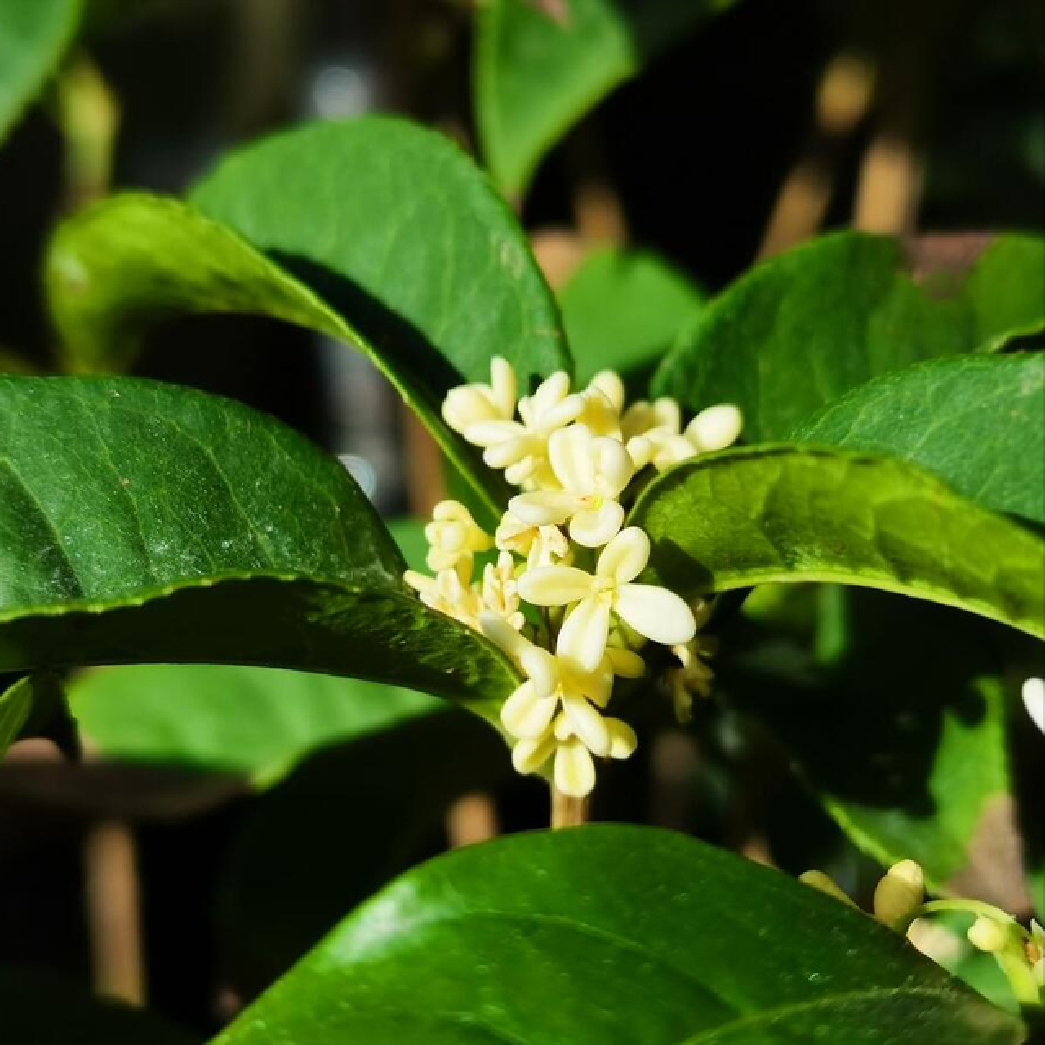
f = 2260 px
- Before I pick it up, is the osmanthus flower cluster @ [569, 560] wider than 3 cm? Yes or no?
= No
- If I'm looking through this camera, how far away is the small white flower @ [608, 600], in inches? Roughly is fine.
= 5
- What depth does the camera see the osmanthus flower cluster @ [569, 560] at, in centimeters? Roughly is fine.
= 13
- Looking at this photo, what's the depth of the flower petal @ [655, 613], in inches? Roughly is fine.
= 5
